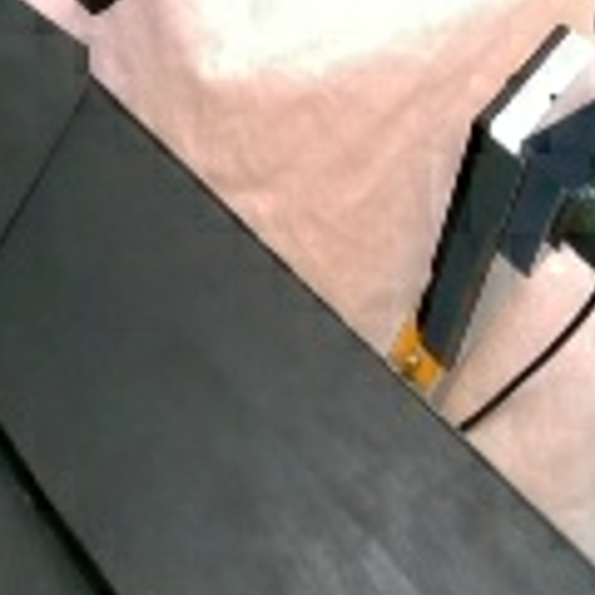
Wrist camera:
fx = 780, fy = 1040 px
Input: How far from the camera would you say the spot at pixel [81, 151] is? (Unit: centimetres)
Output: 56.9 cm
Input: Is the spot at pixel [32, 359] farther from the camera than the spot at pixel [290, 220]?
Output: no
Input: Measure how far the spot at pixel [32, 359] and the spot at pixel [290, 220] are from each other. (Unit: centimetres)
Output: 23.3 cm
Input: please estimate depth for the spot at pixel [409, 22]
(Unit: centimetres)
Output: 60.3 cm
